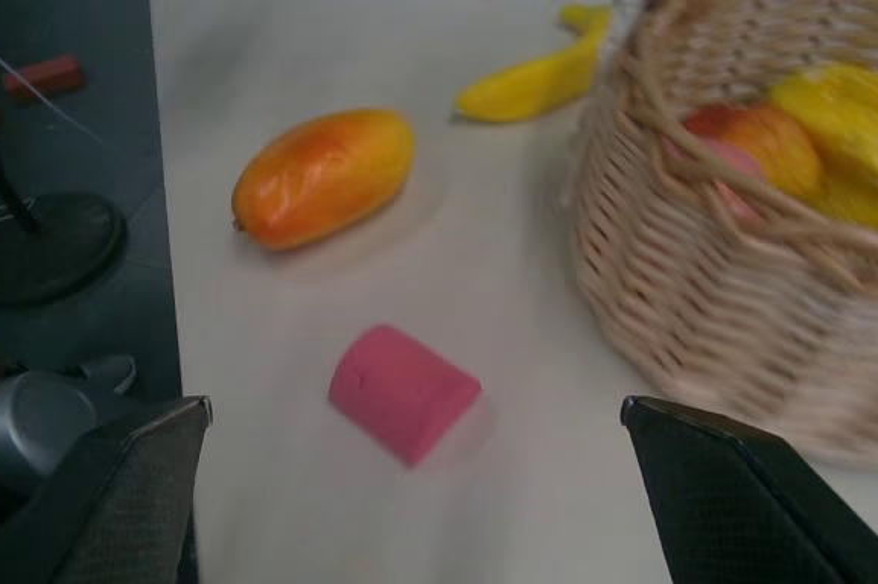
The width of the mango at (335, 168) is 56 millimeters.
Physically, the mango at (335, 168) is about 104 millimeters in length.
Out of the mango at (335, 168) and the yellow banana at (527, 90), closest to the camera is the mango.
